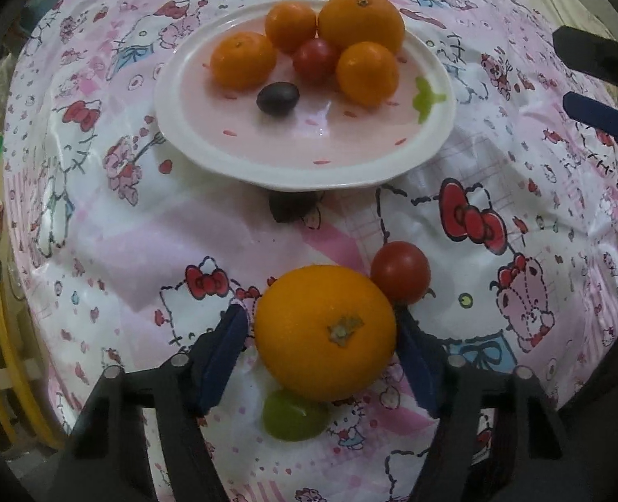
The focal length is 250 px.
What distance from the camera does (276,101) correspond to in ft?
0.424

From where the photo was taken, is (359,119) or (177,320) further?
(359,119)

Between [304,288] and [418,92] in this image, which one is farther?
[418,92]

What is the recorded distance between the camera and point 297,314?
0.296 ft

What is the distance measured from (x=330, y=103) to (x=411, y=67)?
7.7 cm

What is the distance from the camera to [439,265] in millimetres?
133

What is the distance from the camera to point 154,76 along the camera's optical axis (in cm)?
13.1

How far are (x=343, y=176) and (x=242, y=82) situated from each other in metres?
0.097

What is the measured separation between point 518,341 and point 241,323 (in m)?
0.161

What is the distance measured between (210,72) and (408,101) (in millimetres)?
143

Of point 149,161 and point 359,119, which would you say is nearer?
point 149,161

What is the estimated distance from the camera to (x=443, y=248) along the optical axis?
0.134 meters

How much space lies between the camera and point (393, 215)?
0.454 feet

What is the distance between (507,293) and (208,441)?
0.196 m

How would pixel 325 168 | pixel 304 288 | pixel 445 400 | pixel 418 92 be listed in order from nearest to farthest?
pixel 445 400, pixel 304 288, pixel 325 168, pixel 418 92

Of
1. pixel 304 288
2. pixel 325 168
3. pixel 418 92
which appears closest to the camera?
pixel 304 288

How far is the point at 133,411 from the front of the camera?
57 mm

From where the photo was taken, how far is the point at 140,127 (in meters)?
0.124

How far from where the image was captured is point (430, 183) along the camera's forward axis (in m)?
0.136

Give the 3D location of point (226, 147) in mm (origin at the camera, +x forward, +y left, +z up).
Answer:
(124, 45, 56)

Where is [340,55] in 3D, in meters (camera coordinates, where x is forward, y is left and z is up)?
(0.121, -0.019, 0.121)

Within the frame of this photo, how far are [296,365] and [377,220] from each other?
3.54 inches

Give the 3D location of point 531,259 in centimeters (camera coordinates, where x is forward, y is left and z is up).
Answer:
(12.0, -14.8, -0.7)
